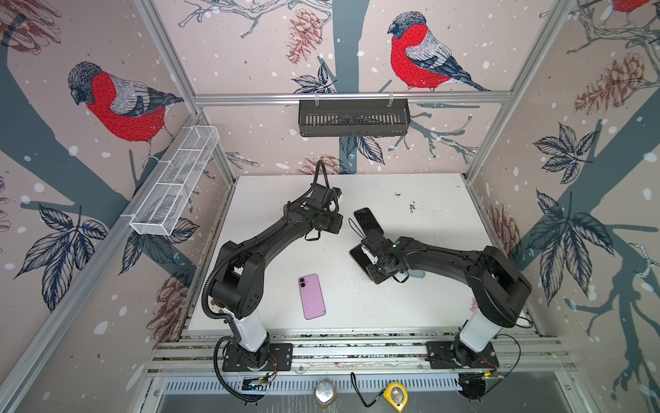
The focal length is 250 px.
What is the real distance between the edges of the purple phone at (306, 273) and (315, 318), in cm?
15.2
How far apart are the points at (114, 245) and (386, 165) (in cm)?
104.0
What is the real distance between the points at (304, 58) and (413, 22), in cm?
36.9
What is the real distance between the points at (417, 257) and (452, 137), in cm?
72.0
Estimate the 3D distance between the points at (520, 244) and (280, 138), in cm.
105.0
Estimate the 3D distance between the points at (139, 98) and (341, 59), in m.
0.64
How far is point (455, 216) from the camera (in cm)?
108.5
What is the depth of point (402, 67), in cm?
89.5
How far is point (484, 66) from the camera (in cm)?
88.2
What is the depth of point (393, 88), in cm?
95.3
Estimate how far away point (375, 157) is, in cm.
120.6
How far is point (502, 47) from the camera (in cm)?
83.5
